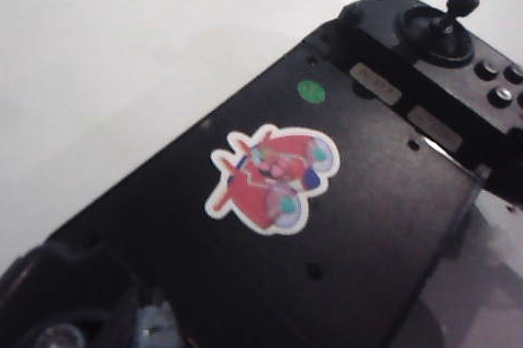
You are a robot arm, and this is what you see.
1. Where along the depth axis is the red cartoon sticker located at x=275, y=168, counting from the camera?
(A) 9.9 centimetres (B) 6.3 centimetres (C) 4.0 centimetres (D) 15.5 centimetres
D
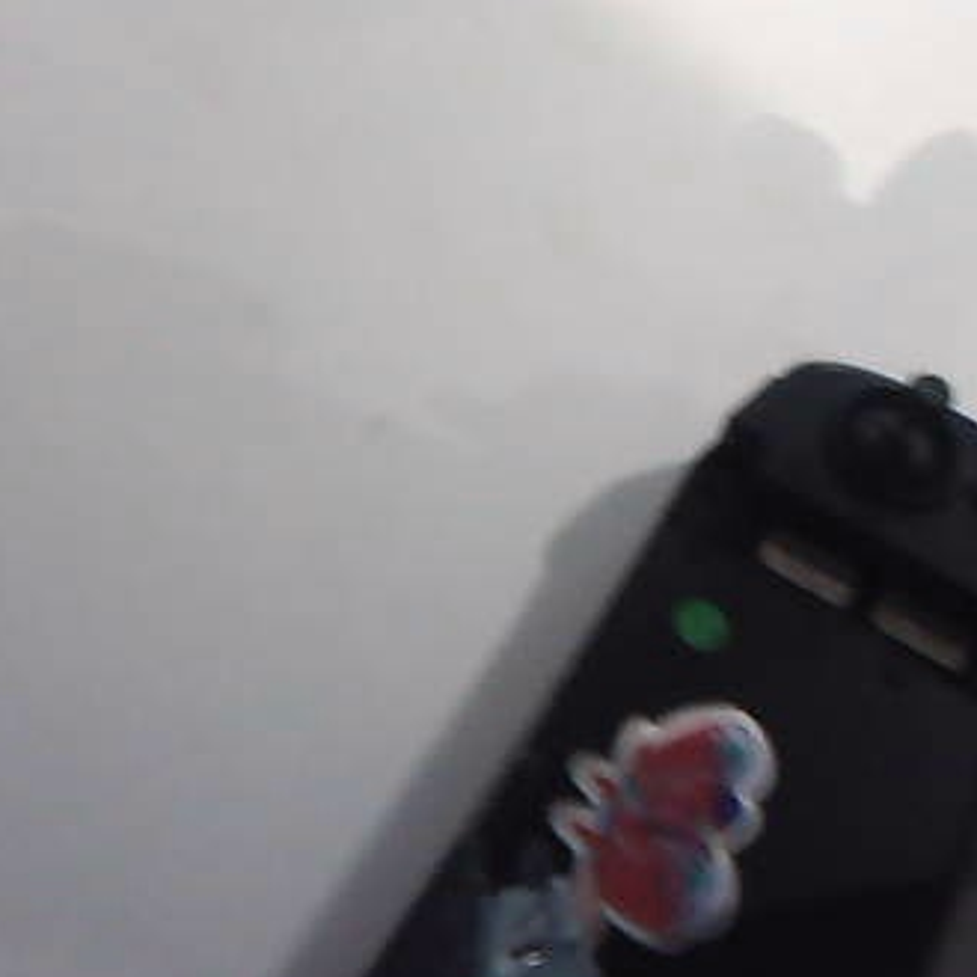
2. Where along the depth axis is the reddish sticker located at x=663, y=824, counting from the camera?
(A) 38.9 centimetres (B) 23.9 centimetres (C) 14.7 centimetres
B
